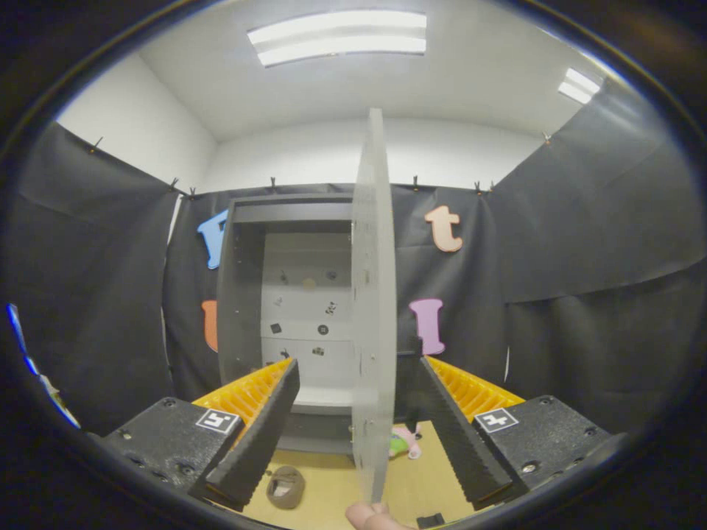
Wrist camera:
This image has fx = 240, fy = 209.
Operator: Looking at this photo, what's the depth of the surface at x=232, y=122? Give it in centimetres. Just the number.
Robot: 168.4
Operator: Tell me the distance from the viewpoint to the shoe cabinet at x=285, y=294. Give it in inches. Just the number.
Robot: 32.3
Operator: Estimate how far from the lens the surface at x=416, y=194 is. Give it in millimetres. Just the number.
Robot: 1188
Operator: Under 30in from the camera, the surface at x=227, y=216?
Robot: Yes
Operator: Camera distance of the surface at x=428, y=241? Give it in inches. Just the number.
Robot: 43.5
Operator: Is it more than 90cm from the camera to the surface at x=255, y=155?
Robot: Yes
